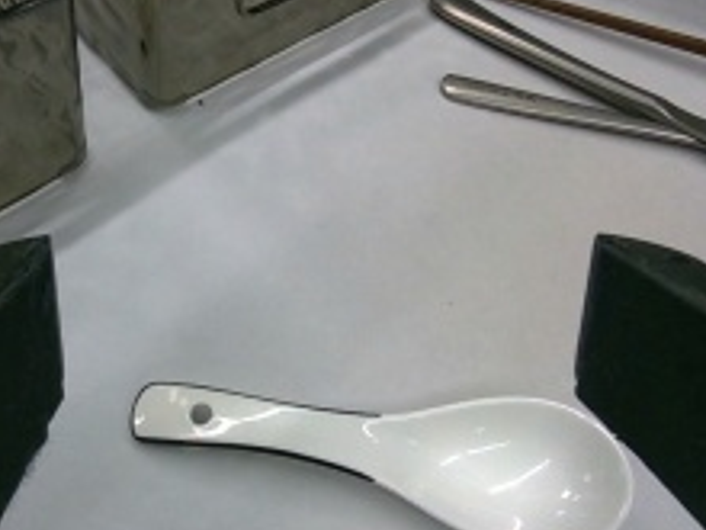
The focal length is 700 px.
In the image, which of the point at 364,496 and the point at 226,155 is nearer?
the point at 364,496

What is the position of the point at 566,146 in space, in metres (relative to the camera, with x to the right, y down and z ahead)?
(0.085, -0.048, 0.290)

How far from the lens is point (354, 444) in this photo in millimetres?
195

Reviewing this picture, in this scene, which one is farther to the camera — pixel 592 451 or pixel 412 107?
pixel 412 107

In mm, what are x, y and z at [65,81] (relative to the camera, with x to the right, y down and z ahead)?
(-84, -53, 192)

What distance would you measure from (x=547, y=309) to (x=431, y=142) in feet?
0.251

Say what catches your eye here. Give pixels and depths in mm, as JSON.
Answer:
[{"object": "white ceramic soup spoon", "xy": [421, 457], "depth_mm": 201}]

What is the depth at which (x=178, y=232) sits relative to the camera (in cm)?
22.8

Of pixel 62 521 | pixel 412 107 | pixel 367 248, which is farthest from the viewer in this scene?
pixel 412 107

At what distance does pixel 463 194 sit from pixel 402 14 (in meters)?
0.097

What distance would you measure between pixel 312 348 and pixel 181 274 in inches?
1.90

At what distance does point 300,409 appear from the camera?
0.642 feet

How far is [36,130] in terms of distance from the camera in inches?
7.78

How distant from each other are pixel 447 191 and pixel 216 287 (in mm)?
96

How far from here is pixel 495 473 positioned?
0.686ft

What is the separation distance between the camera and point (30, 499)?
0.177 meters

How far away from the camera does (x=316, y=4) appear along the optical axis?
0.269 meters

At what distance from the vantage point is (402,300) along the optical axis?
0.236 meters
